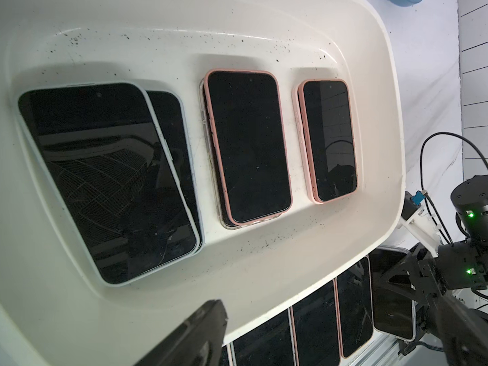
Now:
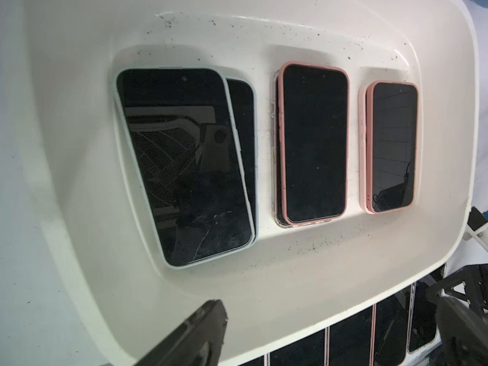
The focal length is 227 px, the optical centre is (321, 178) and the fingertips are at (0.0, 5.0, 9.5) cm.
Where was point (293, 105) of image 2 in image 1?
[223, 110]
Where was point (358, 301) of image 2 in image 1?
[309, 284]
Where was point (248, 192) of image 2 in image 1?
[187, 199]
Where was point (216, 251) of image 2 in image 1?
[159, 262]
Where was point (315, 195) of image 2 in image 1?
[258, 193]
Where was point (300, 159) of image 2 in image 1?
[238, 161]
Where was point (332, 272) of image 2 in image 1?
[286, 264]
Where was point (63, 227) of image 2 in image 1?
out of view
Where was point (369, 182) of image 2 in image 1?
[313, 175]
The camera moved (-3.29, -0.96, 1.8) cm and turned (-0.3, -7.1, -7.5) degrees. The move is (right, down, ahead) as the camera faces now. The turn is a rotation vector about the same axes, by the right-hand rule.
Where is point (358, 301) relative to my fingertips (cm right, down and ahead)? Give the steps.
In image 1: (309, 284)
Lens distortion: small
With the camera's turn undone = (309, 284) rotated by (0.3, 7.1, 7.5) degrees = (323, 282)
Parallax in x = 323 - 358 = -35 px
Pixels from centre = 323 - 321 = 2 px
Depth = (focal length · move right - pixels from centre · move ahead) / parallax = (227 · (-3.29) - 2 · 1.8) / (-35) = (-746.83 - 3.6) / (-35) = -750.43 / (-35) = 21.4 cm
Right of the camera ≈ 3.4 cm
Down from the camera ≈ 10.8 cm
Offset = (right, down, depth) - fingertips = (3.4, 10.8, 21.4) - (0.0, 5.0, 9.5) = (3.4, 5.8, 11.9) cm
Between the fingers? no
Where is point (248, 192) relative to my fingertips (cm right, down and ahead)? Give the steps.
In image 1: (187, 199)
Lens distortion: small
With the camera's turn undone = (187, 199) rotated by (0.3, 7.1, 7.5) degrees = (221, 182)
Parallax in x = 221 - 248 = -27 px
Pixels from centre = 221 - 321 = -100 px
Depth = (focal length · move right - pixels from centre · move ahead) / parallax = (227 · (-3.29) - (-100) · 1.8) / (-27) = (-746.83 - (-180)) / (-27) = -566.83 / (-27) = 21.0 cm
Right of the camera = (x - centre x) · depth / focal length = (248 - 321) · 21.0 / 227 = -6.8 cm
Down from the camera = (y - centre y) · depth / focal length = (192 - 178) · 21.0 / 227 = 1.3 cm
Offset = (right, down, depth) - fingertips = (-6.8, 1.3, 21.0) - (0.0, 5.0, 9.5) = (-6.8, -3.7, 11.5) cm
Between the fingers? no
